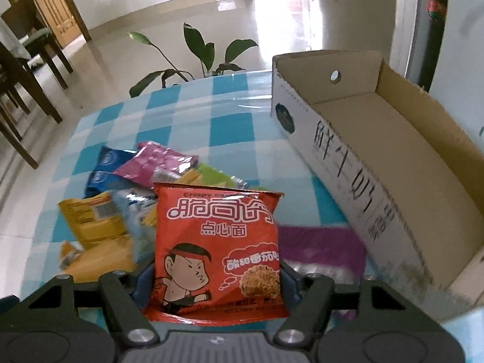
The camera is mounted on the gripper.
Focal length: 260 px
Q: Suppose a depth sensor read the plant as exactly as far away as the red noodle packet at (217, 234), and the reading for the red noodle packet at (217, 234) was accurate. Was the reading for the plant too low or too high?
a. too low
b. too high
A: a
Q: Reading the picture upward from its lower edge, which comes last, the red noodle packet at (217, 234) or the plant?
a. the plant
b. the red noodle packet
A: a
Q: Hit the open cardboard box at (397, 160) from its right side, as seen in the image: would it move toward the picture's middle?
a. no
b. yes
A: b
